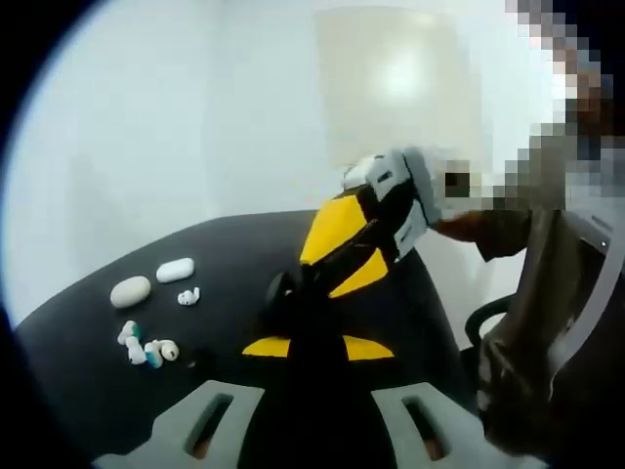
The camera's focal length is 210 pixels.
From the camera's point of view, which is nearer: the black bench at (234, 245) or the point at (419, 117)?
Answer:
The black bench at (234, 245)
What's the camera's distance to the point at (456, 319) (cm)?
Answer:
73 cm
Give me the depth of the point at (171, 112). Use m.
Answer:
0.50 m
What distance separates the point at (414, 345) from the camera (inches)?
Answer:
4 in
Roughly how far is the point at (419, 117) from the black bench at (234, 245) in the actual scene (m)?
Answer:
0.68 m
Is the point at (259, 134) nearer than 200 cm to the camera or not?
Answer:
Yes
